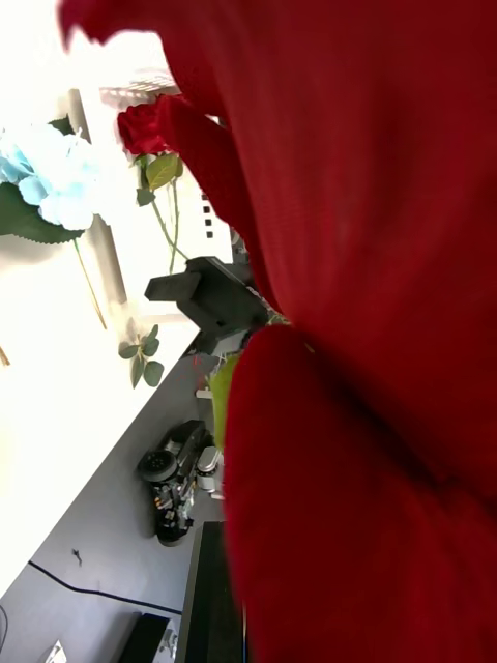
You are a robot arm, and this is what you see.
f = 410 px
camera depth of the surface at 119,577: 78.7 in
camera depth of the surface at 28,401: 18.5 in
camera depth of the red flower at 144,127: 23.3 in
